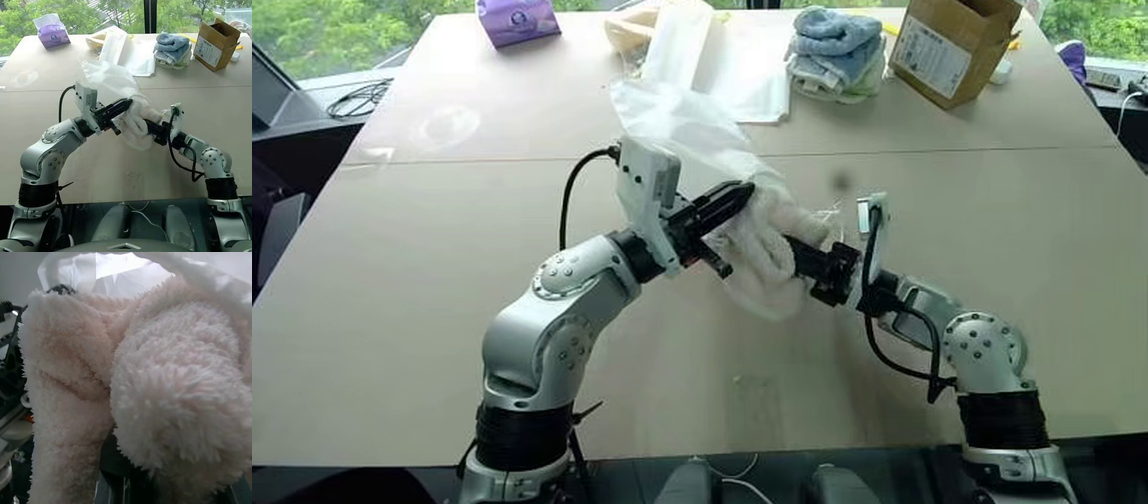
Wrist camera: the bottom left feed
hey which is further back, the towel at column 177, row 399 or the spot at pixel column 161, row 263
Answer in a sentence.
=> The spot at pixel column 161, row 263 is deeper.
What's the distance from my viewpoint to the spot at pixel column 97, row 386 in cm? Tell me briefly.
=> Estimated at 8.1 cm.
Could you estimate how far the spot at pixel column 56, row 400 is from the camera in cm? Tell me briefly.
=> Estimated at 8.0 cm.
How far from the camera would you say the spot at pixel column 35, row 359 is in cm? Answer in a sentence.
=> The camera is 7.9 cm from the spot at pixel column 35, row 359.
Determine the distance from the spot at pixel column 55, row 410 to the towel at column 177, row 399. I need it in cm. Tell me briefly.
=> Roughly 4.9 cm.
